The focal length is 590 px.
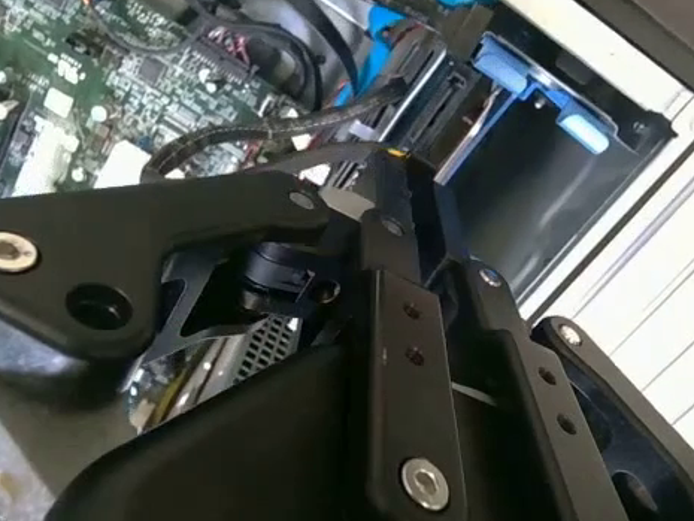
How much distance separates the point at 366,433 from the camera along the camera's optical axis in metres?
0.07

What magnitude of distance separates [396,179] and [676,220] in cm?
26.0

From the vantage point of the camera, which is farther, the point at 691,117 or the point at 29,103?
the point at 29,103

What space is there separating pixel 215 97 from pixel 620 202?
0.23 m

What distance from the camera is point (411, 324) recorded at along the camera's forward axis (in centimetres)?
9.1

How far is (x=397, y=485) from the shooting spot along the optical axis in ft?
0.21

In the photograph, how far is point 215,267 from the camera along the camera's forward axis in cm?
10.6

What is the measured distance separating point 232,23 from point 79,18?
0.08 metres

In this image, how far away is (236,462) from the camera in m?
0.07

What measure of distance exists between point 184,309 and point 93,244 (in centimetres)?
2.2

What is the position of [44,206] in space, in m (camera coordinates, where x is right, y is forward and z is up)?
(-0.040, 0.081, 0.007)

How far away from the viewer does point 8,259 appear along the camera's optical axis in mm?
71

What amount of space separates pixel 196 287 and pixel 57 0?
0.924ft

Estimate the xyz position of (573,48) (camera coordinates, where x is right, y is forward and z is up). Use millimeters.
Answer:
(62, 153, 57)

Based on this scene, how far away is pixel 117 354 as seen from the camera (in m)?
0.07

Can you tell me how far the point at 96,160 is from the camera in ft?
1.13

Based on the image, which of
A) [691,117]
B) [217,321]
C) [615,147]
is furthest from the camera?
[615,147]

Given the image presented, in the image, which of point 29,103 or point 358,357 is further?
point 29,103

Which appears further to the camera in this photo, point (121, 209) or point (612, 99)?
point (612, 99)

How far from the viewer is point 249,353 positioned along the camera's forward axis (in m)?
0.28

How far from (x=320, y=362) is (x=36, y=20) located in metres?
0.31

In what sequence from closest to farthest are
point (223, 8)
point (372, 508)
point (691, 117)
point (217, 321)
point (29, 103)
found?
point (372, 508)
point (217, 321)
point (691, 117)
point (223, 8)
point (29, 103)

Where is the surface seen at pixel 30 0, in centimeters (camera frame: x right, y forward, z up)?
(-16.5, 30.9, 13.6)
